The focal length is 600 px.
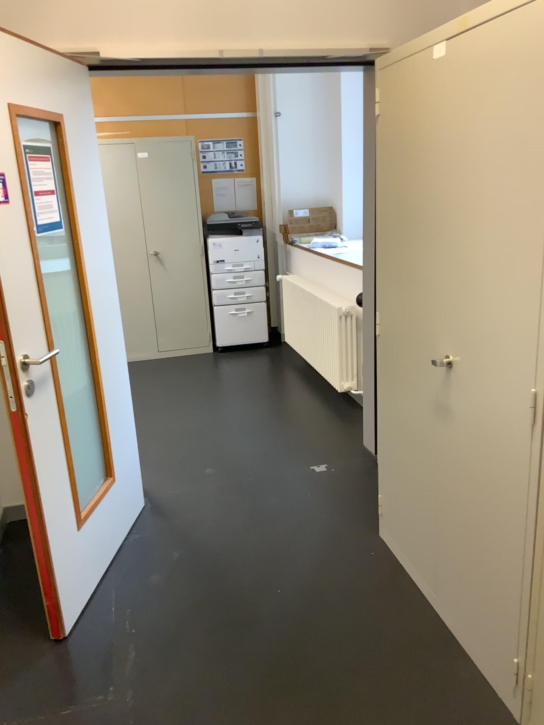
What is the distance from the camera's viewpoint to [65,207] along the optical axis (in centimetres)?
224

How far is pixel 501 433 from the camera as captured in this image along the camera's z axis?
1598mm

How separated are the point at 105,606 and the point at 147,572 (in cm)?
23

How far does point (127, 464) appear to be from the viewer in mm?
2697

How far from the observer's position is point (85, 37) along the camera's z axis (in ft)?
7.94

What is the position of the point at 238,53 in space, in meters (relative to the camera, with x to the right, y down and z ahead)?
(-0.14, -1.31, 2.62)

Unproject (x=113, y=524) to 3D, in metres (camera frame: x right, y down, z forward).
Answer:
(-0.67, 0.72, 2.57)

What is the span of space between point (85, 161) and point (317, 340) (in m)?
2.43

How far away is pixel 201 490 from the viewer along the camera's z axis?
10.2 feet

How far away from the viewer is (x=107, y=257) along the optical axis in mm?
2617

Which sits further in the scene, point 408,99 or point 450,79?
point 408,99

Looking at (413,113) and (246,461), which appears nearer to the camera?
(413,113)

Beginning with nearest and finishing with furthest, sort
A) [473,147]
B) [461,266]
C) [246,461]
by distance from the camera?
[473,147] → [461,266] → [246,461]

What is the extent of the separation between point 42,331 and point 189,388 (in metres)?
2.74

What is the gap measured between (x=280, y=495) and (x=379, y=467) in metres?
0.72

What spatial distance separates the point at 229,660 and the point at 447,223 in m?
1.55

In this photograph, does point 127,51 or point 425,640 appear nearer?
point 425,640

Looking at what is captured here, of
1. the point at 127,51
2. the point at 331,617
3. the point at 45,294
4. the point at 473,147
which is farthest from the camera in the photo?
the point at 127,51

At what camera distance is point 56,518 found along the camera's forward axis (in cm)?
208

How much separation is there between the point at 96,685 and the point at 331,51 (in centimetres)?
251

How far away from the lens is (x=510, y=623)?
5.43ft

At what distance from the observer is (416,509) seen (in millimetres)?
2209

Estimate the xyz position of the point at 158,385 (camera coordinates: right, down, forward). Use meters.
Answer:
(-0.88, 0.24, 4.73)
